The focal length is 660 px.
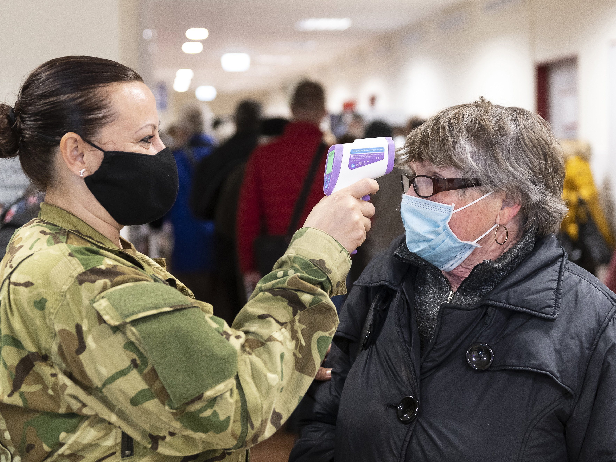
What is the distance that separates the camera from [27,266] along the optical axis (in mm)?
1051

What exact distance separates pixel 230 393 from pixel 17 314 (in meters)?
0.36

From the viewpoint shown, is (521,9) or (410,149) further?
(521,9)

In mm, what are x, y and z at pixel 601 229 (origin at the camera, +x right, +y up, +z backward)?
(2808, 10, -6435)

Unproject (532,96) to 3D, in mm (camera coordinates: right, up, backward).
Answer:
(2647, 1585, -7898)

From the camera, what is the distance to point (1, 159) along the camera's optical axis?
4.51 ft

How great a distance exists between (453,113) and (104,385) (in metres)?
1.07

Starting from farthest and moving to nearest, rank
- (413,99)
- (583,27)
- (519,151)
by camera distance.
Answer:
(413,99) > (583,27) > (519,151)

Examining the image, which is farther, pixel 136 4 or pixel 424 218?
pixel 136 4

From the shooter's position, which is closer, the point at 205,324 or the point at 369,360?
the point at 205,324

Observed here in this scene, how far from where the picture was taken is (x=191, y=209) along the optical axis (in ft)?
15.8

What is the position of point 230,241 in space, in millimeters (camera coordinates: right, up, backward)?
(-545, -73, -4600)

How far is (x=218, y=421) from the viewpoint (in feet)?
3.34

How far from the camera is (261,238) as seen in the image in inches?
147

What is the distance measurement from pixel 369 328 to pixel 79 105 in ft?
2.84

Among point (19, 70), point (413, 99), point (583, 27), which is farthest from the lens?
point (413, 99)

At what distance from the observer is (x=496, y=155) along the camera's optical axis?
5.23 ft

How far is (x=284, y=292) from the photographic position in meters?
1.12

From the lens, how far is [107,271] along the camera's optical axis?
1.05 meters

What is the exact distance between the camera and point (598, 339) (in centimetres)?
141

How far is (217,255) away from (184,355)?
12.3 ft

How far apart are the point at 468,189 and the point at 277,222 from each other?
2.19 metres

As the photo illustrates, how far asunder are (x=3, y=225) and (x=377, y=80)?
36.6 feet
